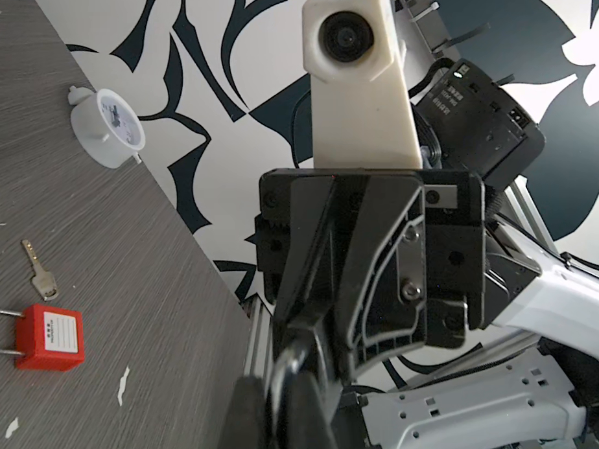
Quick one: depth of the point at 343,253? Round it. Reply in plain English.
The range from the camera to the point at 343,253 is 7 inches.
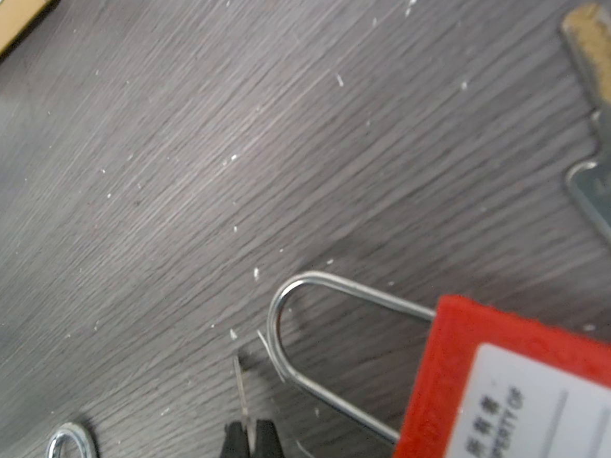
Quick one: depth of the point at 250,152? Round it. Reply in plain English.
The range from the camera to the point at 250,152 is 5 inches.
